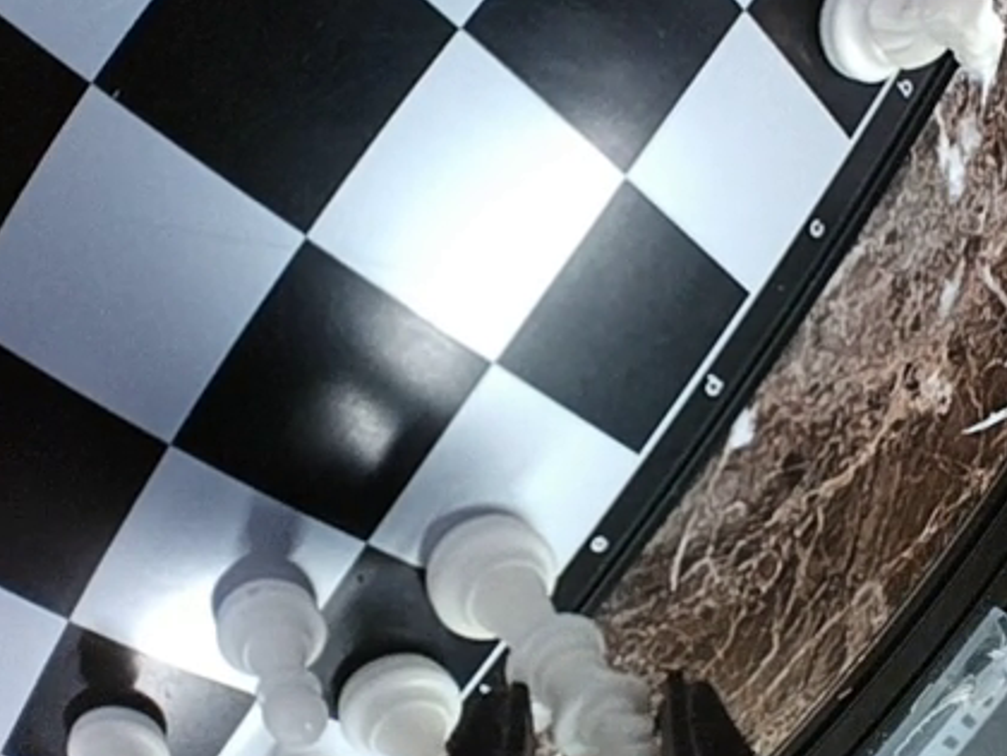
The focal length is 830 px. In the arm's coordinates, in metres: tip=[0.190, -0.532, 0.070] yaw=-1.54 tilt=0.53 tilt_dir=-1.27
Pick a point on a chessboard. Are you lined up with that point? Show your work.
Chessboard: at (356, 157)
Where the gripper would land: (544, 652)
Gap right in the image ≈ -0.014 m
Gap up in the image ≈ 0.065 m
Image right, in the arm's axes = (cos(yaw), sin(yaw)) = (cos(-1.54), sin(-1.54)) = (0.031, -1.000)
Image up, in the arm's axes = (-sin(yaw), cos(yaw)) = (1.000, 0.031)
Move = gap right × image right + gap up × image up = -0.014 × (0.031, -1.000) + 0.065 × (1.000, 0.031) = (0.065, 0.016) m
New position = tip + move = (0.190, -0.532) + (0.065, 0.016) = (0.255, -0.516) m
Distance to move = √(0.065² + 0.016²) = 0.067 m
Lined up (within 0.02 m)? 0.067 ≥ 0.02, so no
